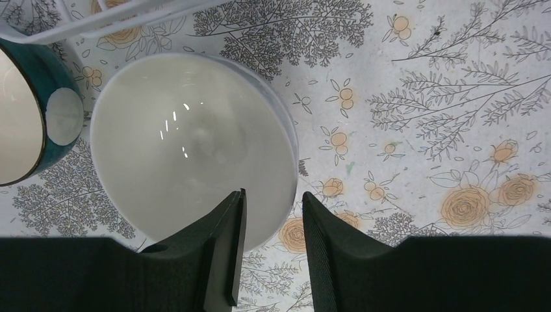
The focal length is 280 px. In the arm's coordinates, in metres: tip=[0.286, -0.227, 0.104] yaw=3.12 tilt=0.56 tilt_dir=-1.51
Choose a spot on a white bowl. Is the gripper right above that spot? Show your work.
White bowl: at (193, 136)
Spot straight below the gripper: (273, 187)
Error right in the image ~ -0.059 m
Error up in the image ~ 0.018 m
Image right, in the arm's axes = (cos(yaw), sin(yaw)) = (cos(3.12), sin(3.12)) = (-1.000, 0.022)
Image up, in the arm's axes = (-sin(yaw), cos(yaw)) = (-0.022, -1.000)
Move = error right * image right + error up * image up = -0.059 * (-1.000, 0.022) + 0.018 * (-0.022, -1.000) = (0.059, -0.019) m
New position = tip + move = (0.286, -0.227) + (0.059, -0.019) = (0.345, -0.246) m
Distance to move = sqrt(0.059**2 + (-0.019)**2) = 0.062 m
Lined up (within 0.02 m)? 0.062 >= 0.02, so no
